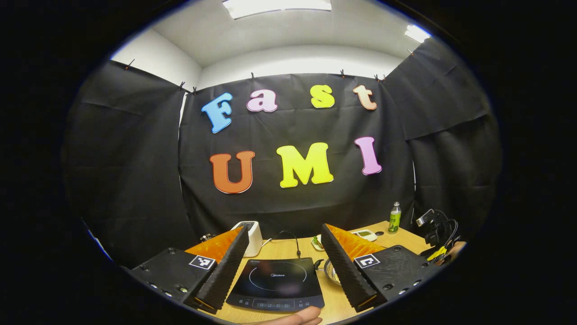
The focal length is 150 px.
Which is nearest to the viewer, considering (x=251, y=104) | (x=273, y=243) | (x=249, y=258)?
(x=249, y=258)

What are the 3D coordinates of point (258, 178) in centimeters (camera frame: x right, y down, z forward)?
(-18.3, 10.5, 89.2)

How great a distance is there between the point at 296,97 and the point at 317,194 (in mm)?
825

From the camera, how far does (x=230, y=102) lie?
38.66 inches

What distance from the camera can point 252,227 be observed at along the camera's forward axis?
0.63m

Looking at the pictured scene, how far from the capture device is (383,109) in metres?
0.97

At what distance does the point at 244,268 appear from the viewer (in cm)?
38.8

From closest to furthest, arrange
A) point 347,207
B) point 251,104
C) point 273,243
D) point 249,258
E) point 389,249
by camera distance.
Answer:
point 389,249
point 249,258
point 273,243
point 347,207
point 251,104

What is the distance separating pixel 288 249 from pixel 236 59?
2825mm

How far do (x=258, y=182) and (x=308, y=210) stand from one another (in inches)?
14.65

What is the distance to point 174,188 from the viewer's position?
0.75m

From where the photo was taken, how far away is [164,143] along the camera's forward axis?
726 mm

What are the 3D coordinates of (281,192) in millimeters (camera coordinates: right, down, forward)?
(-37, 199, 881)

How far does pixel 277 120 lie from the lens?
970mm

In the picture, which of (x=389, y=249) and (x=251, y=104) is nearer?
(x=389, y=249)

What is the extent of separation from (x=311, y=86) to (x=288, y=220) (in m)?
1.17

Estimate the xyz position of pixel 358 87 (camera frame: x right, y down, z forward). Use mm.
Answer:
(671, -819, 1048)

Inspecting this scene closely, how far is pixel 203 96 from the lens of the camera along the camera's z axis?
98.4cm

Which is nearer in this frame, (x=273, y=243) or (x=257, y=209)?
(x=273, y=243)

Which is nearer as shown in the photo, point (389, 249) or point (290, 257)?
point (389, 249)

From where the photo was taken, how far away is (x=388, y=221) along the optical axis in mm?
687

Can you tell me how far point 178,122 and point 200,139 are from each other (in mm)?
292

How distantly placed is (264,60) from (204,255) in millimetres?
2341
